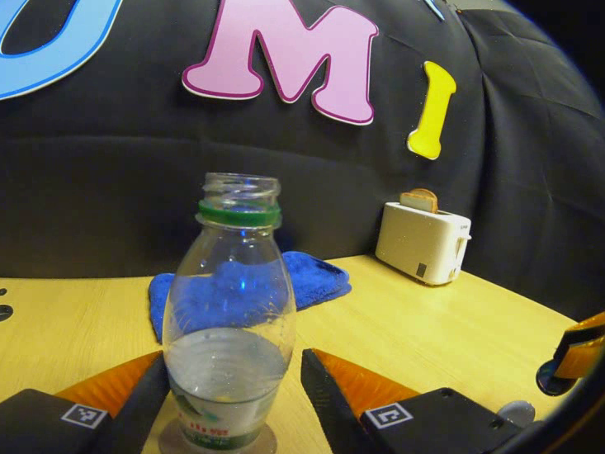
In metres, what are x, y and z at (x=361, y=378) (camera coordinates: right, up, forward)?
(0.035, -0.082, 0.109)

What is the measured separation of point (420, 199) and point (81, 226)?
662mm

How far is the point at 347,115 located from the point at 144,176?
0.362 meters

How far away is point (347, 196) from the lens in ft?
1.777

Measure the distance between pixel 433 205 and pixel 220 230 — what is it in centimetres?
54.7

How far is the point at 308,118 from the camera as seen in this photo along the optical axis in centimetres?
41.8

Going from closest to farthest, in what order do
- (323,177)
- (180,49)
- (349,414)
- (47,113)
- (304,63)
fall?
(349,414) < (47,113) < (180,49) < (304,63) < (323,177)

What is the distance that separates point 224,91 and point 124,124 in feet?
0.492

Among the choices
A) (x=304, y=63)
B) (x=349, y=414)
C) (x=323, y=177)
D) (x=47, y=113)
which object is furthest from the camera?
(x=323, y=177)

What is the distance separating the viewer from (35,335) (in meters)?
0.168

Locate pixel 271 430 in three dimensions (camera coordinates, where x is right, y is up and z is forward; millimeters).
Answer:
(-10, -200, 165)

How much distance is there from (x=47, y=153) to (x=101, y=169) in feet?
0.298

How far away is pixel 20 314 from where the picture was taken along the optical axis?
0.182 meters

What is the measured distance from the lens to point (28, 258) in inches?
9.70

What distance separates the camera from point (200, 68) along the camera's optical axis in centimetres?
27.9

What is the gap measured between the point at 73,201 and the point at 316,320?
1.342 feet

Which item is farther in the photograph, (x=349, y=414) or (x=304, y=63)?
(x=304, y=63)

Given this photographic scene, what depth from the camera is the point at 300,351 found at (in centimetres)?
28.9

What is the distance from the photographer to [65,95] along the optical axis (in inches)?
7.92

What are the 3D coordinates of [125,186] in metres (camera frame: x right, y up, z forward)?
(-0.248, 0.069, 0.310)

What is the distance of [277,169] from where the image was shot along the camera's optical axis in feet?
1.432

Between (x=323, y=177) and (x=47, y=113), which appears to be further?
(x=323, y=177)

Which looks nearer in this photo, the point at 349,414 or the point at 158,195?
the point at 349,414
